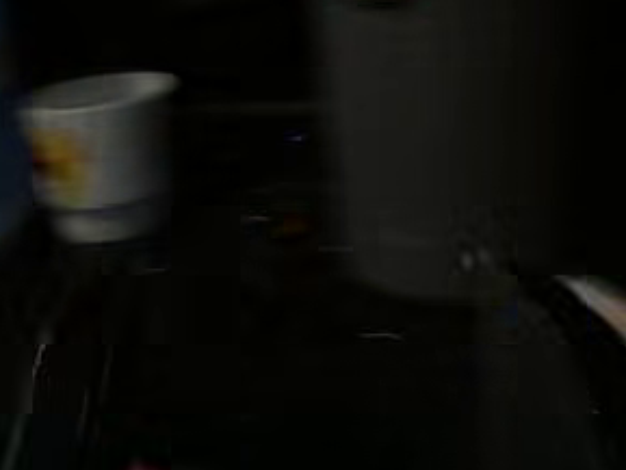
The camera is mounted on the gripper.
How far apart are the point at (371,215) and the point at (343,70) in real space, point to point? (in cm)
6.8 cm.

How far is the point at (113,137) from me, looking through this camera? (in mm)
466 mm.

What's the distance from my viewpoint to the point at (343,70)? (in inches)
15.0 in.

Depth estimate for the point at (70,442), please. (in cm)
7.1 cm.

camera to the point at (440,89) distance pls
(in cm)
36.0 cm.

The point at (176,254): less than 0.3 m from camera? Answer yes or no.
No.

